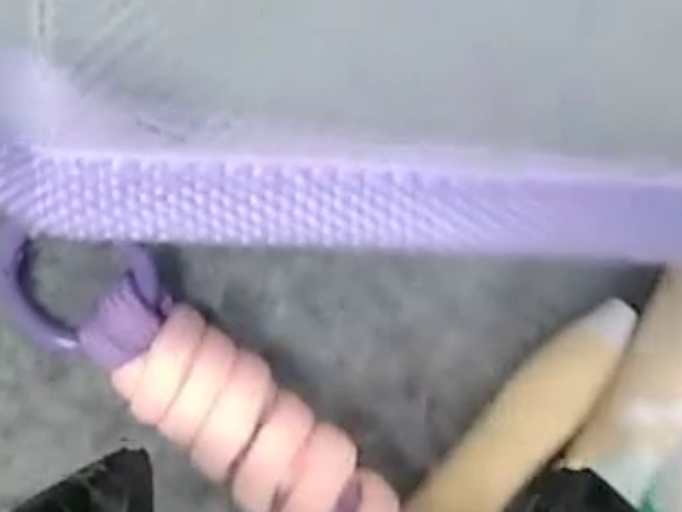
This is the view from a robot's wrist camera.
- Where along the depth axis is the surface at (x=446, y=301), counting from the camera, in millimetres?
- 148 mm
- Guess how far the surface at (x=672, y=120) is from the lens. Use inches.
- 5.7 in
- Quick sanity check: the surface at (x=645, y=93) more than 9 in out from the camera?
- No
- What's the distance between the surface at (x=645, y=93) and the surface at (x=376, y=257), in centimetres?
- 4.2 cm
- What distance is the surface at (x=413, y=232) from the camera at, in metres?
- 0.138 m
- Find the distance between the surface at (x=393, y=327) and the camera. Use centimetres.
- 14.8 cm
